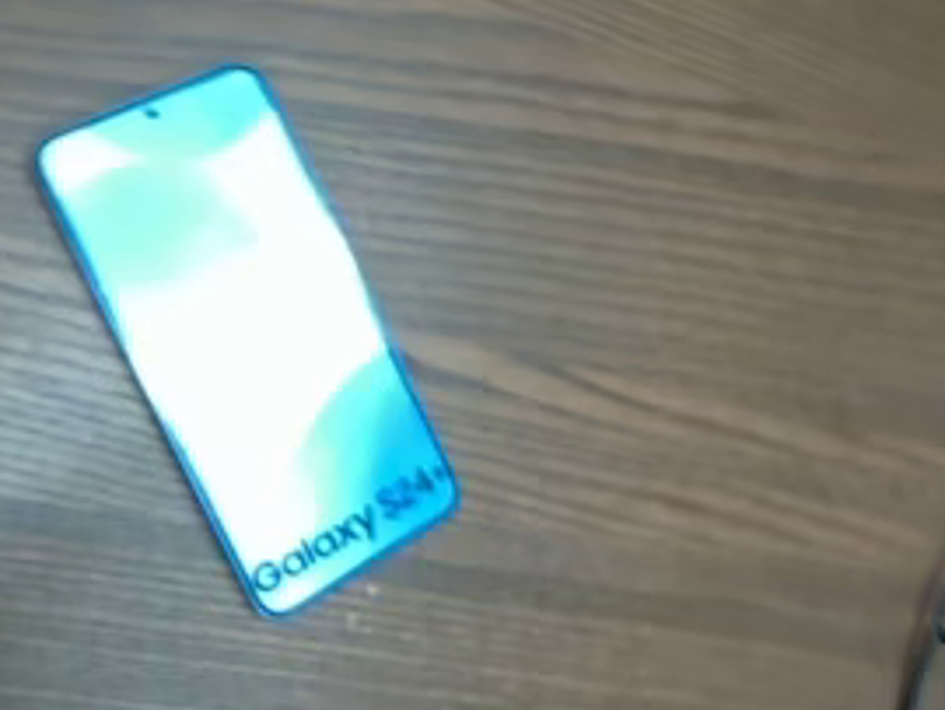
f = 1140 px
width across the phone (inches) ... 3.0
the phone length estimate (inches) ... 6.1
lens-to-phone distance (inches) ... 13.5
